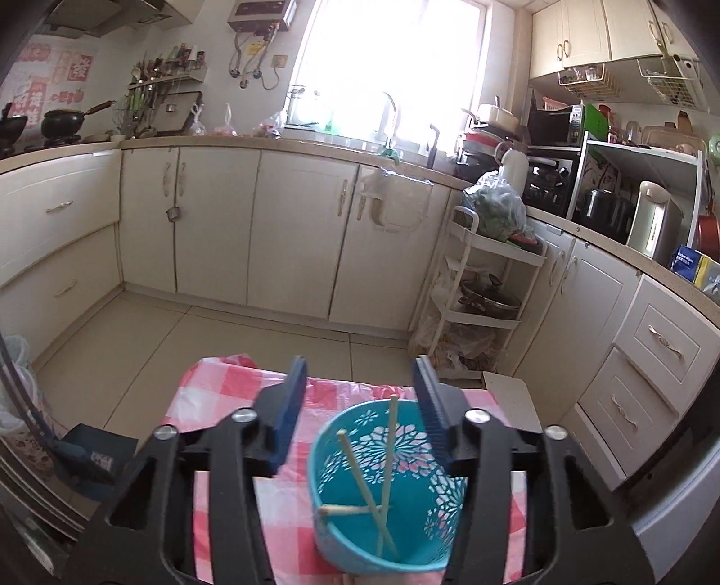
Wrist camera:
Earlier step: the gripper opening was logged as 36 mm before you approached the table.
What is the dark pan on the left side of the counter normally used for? Cooking or frying food
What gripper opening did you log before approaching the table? The gripper opening was logged as 36 mm.
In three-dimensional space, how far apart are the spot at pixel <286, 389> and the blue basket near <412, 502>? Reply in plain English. Approximately 216 mm.
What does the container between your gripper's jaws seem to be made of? Plastic
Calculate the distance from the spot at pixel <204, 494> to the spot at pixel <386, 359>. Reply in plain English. I'd say 1010 mm.
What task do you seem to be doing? Putting sticks into, or taking them out of, a container
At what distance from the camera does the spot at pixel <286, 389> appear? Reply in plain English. 91 mm, roughly.
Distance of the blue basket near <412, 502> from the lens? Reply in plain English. That's 205 mm.
